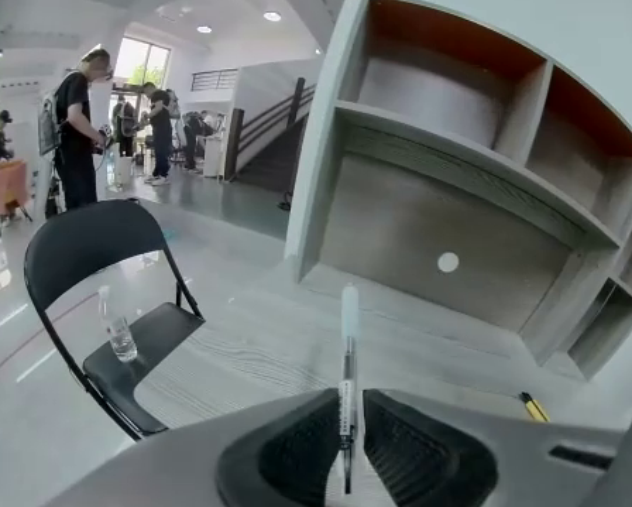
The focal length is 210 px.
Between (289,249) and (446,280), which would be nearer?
(446,280)

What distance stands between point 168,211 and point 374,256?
260.3cm

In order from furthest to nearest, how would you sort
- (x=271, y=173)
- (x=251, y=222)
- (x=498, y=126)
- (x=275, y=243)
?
(x=271, y=173) > (x=251, y=222) > (x=275, y=243) > (x=498, y=126)

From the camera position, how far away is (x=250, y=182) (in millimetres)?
4095

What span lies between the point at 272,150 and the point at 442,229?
4361 millimetres

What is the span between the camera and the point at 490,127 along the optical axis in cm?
32.9

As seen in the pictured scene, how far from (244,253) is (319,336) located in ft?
6.038

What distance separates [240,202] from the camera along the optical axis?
2.750 metres

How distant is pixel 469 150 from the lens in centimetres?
27.3

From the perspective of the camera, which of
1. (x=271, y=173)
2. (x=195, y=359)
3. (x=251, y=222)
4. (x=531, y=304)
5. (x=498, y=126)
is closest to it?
(x=195, y=359)

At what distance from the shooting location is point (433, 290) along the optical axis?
478 millimetres

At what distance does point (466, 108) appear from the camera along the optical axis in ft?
1.103

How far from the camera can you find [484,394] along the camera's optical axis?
8.96 inches

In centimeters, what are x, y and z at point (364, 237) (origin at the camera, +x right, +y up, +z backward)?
(11.5, 3.9, -50.0)

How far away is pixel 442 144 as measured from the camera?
1.024ft

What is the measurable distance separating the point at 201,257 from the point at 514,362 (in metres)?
2.237

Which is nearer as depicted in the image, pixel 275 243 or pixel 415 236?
pixel 415 236

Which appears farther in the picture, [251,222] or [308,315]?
[251,222]

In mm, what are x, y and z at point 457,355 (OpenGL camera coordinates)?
(262, -185, -310)

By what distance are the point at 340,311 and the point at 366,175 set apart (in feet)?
0.967

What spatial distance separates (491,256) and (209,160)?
15.264 ft

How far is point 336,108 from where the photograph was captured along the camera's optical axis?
0.313 m

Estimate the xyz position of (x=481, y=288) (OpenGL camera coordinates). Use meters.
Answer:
(0.412, -0.077, -0.428)
